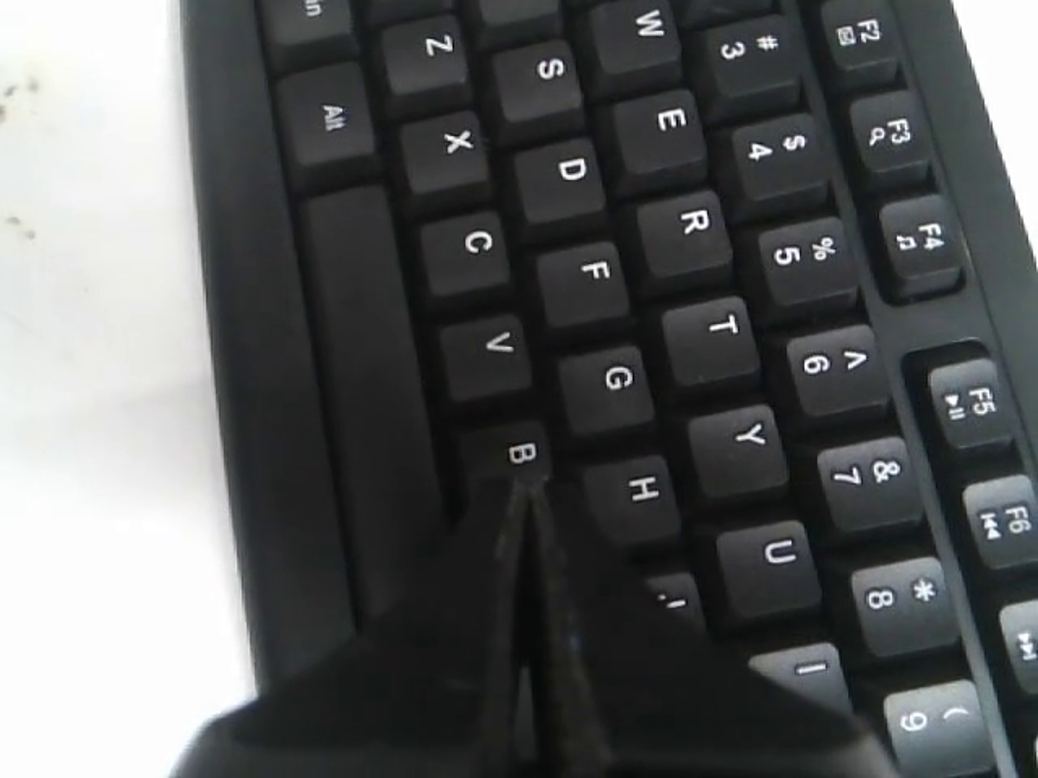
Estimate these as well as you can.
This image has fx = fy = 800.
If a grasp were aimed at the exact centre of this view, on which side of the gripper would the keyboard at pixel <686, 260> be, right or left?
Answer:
right
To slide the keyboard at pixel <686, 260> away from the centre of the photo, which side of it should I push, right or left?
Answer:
left
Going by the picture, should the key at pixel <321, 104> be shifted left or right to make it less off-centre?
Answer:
right
